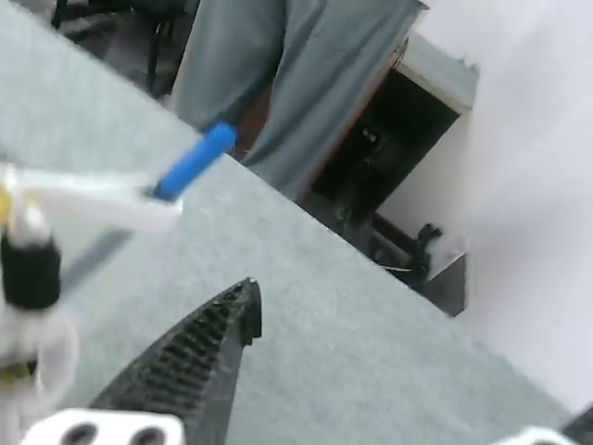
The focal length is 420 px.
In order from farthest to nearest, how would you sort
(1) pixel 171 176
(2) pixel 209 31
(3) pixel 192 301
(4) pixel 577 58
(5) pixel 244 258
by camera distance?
(4) pixel 577 58, (2) pixel 209 31, (5) pixel 244 258, (3) pixel 192 301, (1) pixel 171 176

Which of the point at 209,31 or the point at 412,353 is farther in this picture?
the point at 209,31

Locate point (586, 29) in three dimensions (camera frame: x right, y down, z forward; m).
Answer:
(0.907, -0.584, 1.282)

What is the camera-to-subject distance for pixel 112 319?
1.111ft

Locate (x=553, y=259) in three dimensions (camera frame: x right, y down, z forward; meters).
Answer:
(0.643, 0.098, 1.036)

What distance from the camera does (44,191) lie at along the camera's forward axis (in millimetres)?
162

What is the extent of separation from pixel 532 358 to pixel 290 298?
0.692 meters

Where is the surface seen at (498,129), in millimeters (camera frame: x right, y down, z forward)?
(745, -323, 1517)

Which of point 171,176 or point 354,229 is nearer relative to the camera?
point 171,176

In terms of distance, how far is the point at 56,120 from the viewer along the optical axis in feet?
1.449

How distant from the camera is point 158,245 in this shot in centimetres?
40.4

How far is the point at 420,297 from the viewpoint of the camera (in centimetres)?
55.1

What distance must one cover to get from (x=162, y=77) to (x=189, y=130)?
1285 mm

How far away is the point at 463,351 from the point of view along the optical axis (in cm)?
52.5

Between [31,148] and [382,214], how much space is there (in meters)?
1.711

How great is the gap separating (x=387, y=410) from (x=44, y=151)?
0.418m

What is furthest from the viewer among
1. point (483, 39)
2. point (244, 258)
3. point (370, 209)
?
point (370, 209)

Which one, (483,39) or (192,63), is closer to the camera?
(192,63)

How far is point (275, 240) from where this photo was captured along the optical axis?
48.7 cm

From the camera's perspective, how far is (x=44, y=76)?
475 millimetres

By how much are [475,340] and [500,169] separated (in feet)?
3.571

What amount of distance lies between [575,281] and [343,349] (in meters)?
0.746

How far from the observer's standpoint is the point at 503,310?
1070 millimetres
